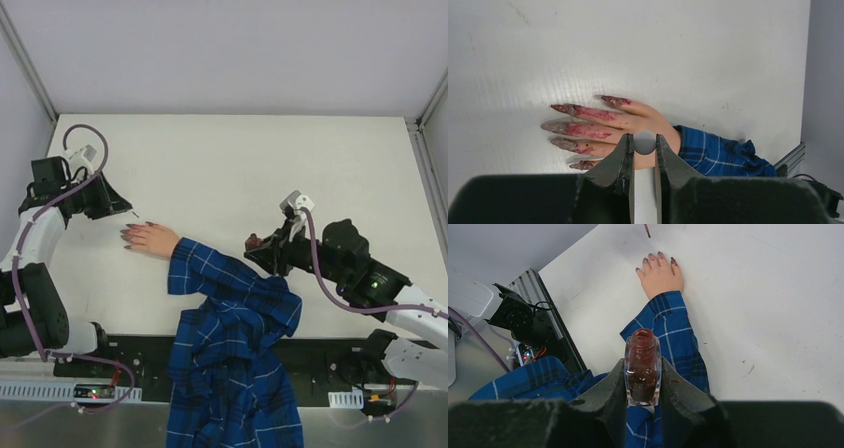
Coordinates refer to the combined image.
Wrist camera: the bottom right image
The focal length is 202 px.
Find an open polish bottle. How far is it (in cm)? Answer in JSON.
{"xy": [642, 342], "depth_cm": 11.8}
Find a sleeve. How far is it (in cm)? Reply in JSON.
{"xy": [667, 324], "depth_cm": 33.7}
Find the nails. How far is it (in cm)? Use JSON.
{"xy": [650, 255], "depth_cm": 46.8}
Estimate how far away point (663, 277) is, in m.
0.40
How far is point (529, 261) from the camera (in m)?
0.65
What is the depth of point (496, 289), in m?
0.37
